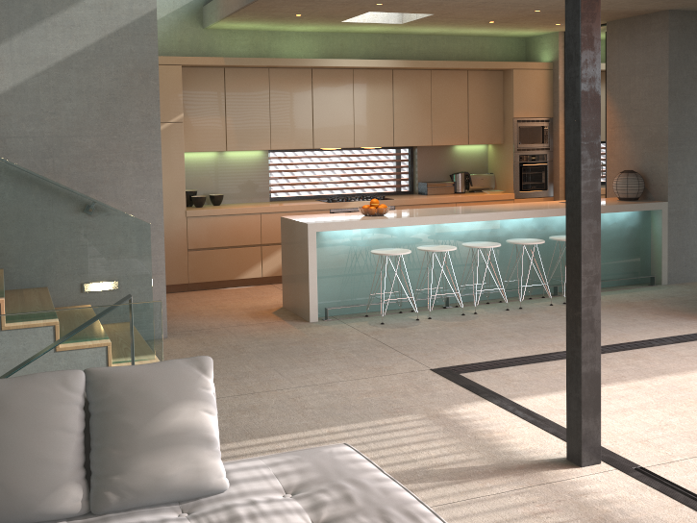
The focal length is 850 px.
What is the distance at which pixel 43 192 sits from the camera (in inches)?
216

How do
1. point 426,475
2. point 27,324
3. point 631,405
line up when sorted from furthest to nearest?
point 631,405 → point 426,475 → point 27,324

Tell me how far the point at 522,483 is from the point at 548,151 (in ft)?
24.3

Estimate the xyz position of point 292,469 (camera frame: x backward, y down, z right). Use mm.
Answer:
(-3391, 806, -218)

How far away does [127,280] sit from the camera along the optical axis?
5780 mm

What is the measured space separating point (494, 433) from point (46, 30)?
15.0 ft

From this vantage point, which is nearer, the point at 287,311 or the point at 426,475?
the point at 426,475

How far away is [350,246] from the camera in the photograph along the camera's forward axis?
26.2 feet

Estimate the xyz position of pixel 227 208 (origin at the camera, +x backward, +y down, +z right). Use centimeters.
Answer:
(-945, -60, -135)

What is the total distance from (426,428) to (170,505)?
7.09 feet

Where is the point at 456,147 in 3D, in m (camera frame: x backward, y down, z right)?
(-11.11, -1.50, 1.42)

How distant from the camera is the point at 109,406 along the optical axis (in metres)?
3.06

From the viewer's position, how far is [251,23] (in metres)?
9.28

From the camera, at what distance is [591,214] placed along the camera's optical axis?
421 centimetres

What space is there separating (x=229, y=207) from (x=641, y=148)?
4.67m

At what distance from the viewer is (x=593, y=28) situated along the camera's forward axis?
4.08 m

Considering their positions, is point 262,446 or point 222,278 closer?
point 262,446

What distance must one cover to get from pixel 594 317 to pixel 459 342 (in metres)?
2.69

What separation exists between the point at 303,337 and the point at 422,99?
4353 millimetres

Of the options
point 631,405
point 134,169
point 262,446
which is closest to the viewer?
point 262,446

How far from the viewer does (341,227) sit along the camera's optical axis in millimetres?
7763

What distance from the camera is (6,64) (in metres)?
6.51

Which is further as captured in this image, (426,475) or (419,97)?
(419,97)
